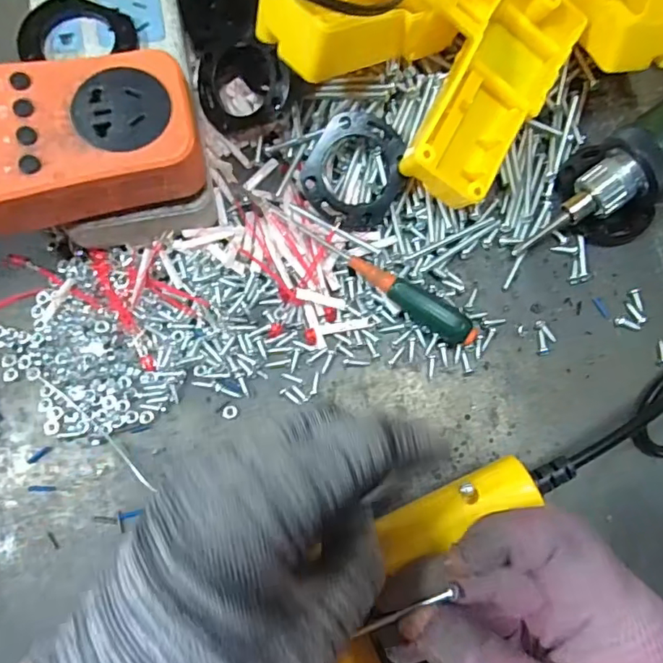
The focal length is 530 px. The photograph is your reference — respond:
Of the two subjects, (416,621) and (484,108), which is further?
(484,108)

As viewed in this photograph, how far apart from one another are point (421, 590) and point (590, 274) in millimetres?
195

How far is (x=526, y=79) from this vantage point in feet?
0.978

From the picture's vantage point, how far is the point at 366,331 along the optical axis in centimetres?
28.8

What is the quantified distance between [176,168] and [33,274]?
0.116 meters

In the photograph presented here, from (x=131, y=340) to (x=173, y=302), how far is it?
29 mm

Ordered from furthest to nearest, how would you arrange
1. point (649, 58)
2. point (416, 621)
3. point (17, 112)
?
1. point (649, 58)
2. point (17, 112)
3. point (416, 621)

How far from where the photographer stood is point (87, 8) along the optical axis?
0.981 feet

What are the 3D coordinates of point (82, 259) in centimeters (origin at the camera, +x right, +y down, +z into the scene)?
(-13.4, -3.9, 29.8)

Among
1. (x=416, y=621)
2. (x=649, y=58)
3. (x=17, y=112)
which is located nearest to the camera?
(x=416, y=621)

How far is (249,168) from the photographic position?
31.3 cm

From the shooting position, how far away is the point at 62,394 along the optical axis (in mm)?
286

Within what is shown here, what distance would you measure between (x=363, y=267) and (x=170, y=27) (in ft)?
0.552

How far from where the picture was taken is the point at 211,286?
0.951ft

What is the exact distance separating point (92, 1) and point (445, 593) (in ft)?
1.114

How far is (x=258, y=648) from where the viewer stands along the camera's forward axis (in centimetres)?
14.6

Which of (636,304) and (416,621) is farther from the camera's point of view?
(636,304)

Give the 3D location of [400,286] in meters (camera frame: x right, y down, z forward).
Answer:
(0.036, -0.023, 0.277)

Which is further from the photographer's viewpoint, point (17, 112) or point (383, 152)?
point (383, 152)

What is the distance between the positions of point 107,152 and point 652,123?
0.262m

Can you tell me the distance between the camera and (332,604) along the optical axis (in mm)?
165

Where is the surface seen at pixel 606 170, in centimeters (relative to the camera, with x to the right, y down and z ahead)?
(14.4, -8.4, 27.5)

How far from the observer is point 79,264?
11.72 inches
